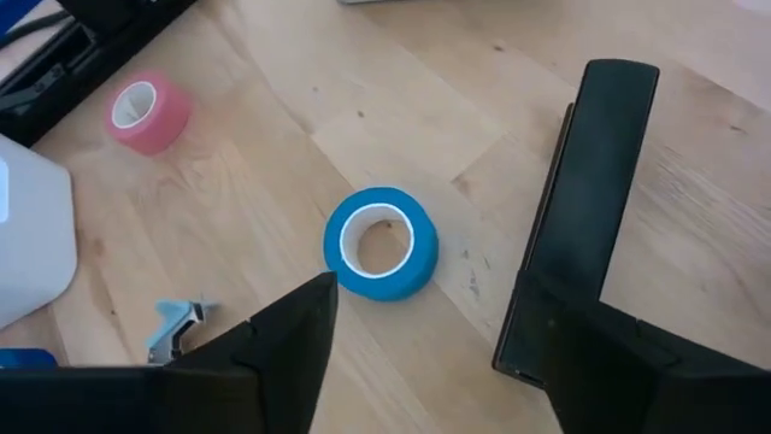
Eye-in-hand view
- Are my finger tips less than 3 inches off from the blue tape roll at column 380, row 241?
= No
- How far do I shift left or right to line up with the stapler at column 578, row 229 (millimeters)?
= right: 69
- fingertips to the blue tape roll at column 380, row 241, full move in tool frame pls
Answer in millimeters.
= left: 15; down: 40; forward: 123
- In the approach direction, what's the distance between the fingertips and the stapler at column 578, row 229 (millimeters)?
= 54
